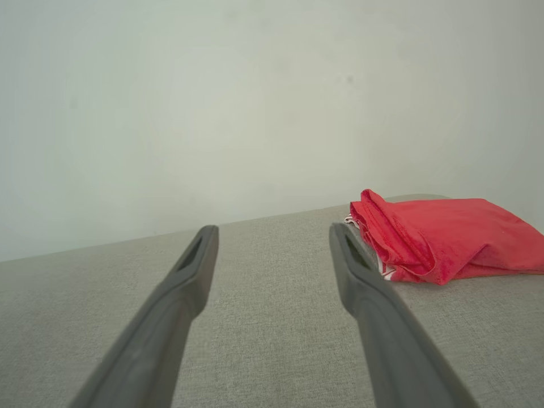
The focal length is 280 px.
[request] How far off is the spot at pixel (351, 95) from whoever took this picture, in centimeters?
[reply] 56.9 centimeters.
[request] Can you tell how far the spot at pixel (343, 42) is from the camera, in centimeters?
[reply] 53.3 centimeters.
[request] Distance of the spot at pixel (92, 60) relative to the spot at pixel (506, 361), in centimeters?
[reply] 75.2 centimeters.
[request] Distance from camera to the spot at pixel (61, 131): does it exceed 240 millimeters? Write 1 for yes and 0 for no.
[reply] 1
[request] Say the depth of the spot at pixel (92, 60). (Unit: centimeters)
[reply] 54.4 centimeters.
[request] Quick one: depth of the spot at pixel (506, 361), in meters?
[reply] 0.195 meters.
